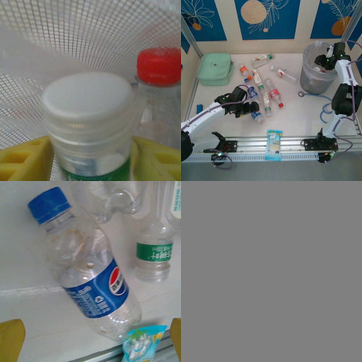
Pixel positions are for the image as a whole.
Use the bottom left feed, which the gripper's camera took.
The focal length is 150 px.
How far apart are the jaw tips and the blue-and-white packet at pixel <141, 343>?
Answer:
19.0 cm.
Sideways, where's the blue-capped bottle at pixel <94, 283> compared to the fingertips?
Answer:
0.2 cm to the left.
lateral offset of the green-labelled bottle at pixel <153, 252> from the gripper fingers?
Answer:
6.2 cm to the right.
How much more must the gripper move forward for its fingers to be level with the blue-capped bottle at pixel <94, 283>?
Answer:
3.6 cm.
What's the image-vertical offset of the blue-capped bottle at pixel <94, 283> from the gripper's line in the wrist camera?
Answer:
1.0 cm up.
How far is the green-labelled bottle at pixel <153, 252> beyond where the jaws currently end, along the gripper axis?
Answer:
8.6 cm.
